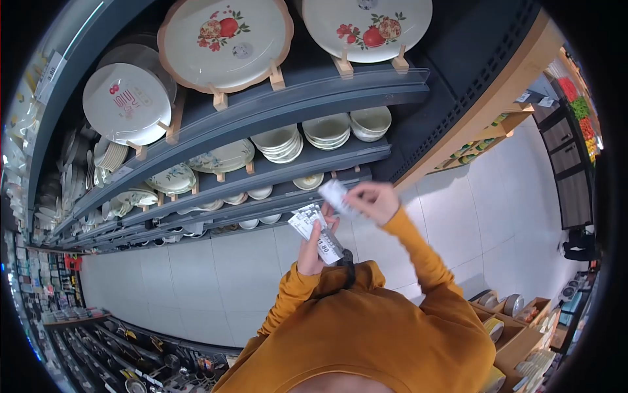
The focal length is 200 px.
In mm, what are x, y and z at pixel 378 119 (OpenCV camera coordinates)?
(218, -233, 514)

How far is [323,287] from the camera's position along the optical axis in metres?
0.536

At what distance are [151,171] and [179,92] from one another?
18.1cm

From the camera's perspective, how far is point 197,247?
1593 millimetres

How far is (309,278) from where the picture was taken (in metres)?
0.372

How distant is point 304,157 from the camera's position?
0.560 m

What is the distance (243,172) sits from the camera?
1.967 feet

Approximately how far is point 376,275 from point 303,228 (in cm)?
36.7

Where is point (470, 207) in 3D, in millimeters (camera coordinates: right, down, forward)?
(1507, 56, 1333)

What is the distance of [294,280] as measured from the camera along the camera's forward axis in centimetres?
37.1

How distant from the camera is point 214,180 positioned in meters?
0.610

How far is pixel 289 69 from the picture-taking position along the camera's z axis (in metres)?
0.298

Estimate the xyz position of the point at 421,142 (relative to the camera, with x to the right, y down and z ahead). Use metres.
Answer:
(0.280, -0.139, 0.402)

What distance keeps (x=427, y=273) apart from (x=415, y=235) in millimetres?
97

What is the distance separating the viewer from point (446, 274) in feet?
1.064

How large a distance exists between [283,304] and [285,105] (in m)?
0.379

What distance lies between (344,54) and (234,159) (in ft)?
1.461
